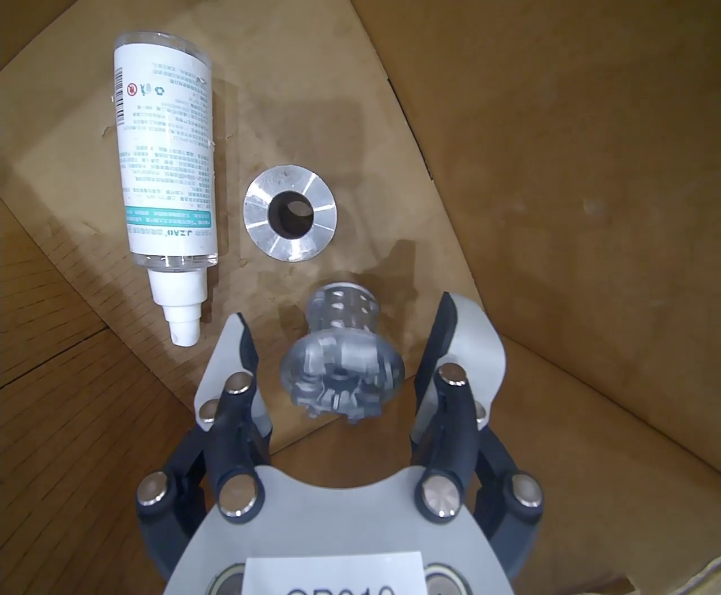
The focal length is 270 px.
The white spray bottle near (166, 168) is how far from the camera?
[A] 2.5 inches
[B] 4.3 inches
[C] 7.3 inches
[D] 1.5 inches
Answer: [B]
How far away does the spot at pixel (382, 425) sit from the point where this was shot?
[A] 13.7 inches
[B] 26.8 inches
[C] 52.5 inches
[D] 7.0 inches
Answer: [D]
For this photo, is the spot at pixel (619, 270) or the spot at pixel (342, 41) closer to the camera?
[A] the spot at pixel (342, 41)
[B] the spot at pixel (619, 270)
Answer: [B]
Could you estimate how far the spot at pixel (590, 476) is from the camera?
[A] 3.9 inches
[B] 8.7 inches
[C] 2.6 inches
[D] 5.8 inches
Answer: [A]
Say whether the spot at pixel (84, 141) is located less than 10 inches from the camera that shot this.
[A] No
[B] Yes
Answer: [B]
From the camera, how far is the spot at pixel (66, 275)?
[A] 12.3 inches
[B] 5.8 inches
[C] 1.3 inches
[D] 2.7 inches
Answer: [B]
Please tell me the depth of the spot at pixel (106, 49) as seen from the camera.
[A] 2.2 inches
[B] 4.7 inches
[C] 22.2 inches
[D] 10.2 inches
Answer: [B]
